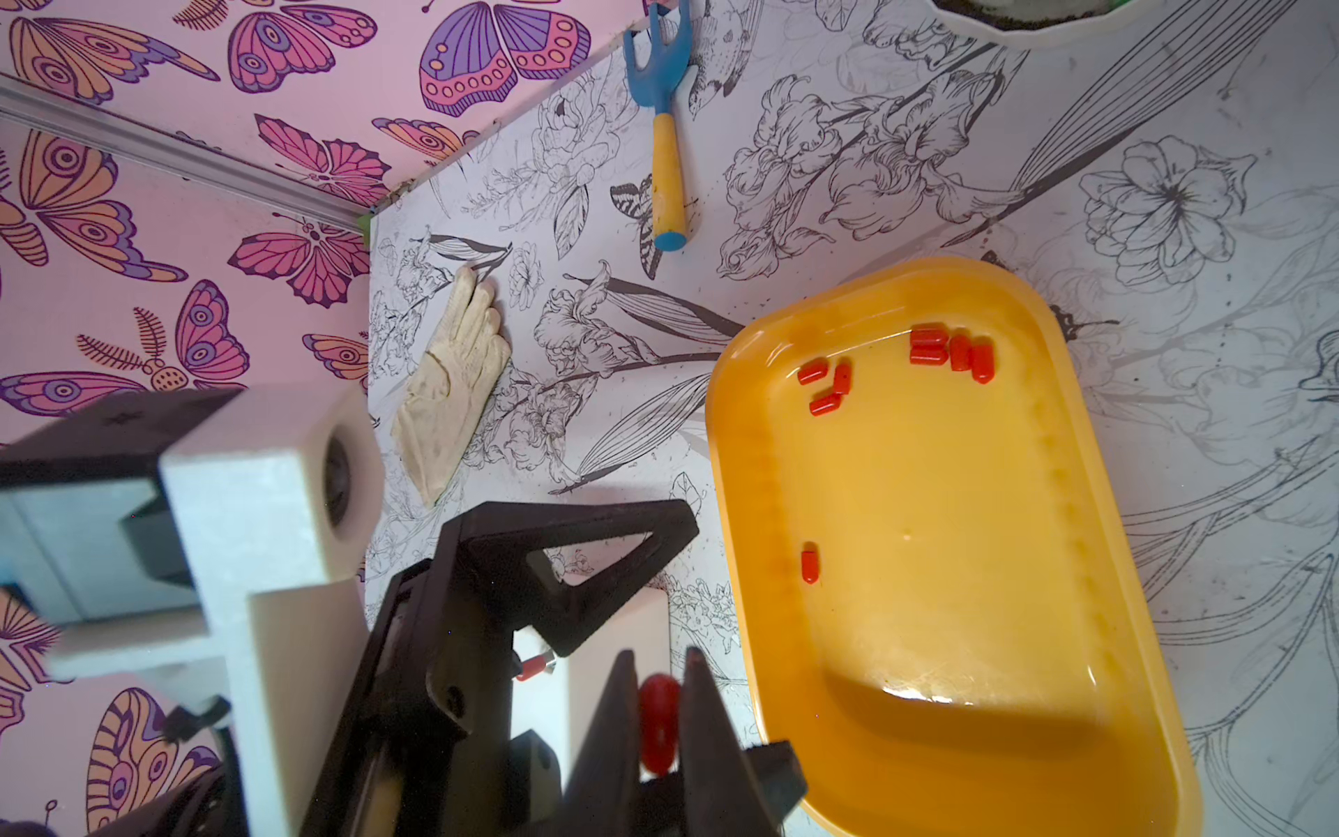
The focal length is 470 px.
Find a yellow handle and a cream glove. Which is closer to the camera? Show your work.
Yellow handle: at (667, 176), depth ≈ 36.1 cm
Cream glove: at (457, 373), depth ≈ 54.0 cm
Depths: 36.1 < 54.0
Closer: yellow handle
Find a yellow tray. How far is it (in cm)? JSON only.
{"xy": [959, 684], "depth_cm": 25.2}
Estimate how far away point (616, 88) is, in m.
0.424
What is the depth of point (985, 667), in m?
0.246
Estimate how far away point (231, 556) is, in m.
0.079
